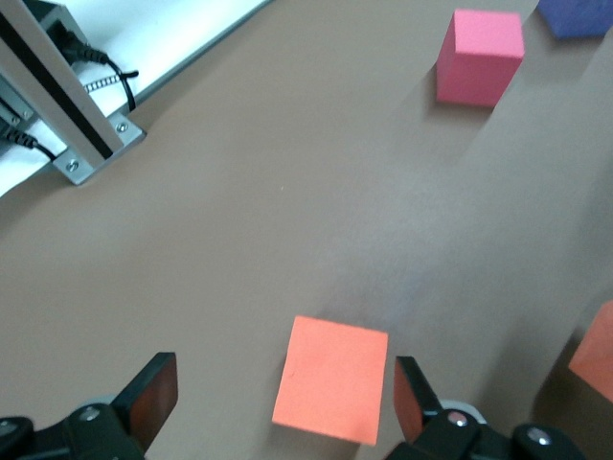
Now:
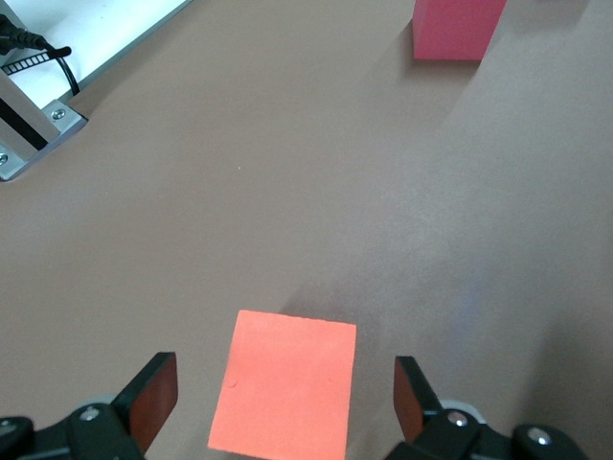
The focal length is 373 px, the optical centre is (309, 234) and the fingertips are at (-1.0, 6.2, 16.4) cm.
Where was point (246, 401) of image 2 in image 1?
[301, 389]
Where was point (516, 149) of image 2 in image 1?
[519, 190]
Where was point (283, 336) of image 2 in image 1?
[330, 339]
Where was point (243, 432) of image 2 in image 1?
[300, 412]
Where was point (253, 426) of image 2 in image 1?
[307, 409]
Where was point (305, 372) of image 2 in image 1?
[347, 369]
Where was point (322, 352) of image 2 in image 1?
[360, 354]
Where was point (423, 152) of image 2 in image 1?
[441, 187]
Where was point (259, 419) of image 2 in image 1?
[312, 403]
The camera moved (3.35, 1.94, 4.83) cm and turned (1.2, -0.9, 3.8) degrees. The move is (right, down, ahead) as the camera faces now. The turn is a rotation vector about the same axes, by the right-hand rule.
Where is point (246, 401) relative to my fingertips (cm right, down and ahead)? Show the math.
Match in image 1: (301, 389)
Lens distortion: small
With the camera's turn undone = (301, 389) rotated by (-1.2, 0.9, -3.8) degrees = (317, 398)
Parallax in x = 317 - 246 = 71 px
Pixels from centre = 317 - 309 = 8 px
Depth = (focal length × move right - pixels from centre × move ahead) / parallax = (373 × 3.35 - 8 × 4.83) / 71 = (1249.55 - 38.64) / 71 = 1210.91 / 71 = 17.1 cm
Right of the camera = (x - centre x) × depth / focal length = (246 - 309) × 17.1 / 373 = -2.9 cm
Down from the camera = (y - centre y) × depth / focal length = (401 - 234) × 17.1 / 373 = 7.7 cm
Offset = (right, down, depth) - fingertips = (-2.9, 7.7, 17.1) - (-1.0, 6.2, 16.4) = (-1.9, 1.5, 0.7) cm
Between the fingers? maybe
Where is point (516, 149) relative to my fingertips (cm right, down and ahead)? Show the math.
Match in image 1: (519, 190)
Lens distortion: small
With the camera's turn undone = (519, 190) rotated by (-1.2, 0.9, -3.8) degrees = (523, 183)
Parallax in y = 183 - 149 = 34 px
Pixels from centre = 183 - 234 = -51 px
Depth = (focal length × move down - pixels from centre × move ahead) / parallax = (373 × 1.94 - (-51) × 4.83) / 34 = (723.62 - (-246.33)) / 34 = 969.95 / 34 = 28.5 cm
Right of the camera ≈ 16.0 cm
Down from the camera ≈ -6.5 cm
Offset = (right, down, depth) - fingertips = (16.0, -6.5, 28.5) - (-1.0, 6.2, 16.4) = (17.0, -12.7, 12.1) cm
Between the fingers? no
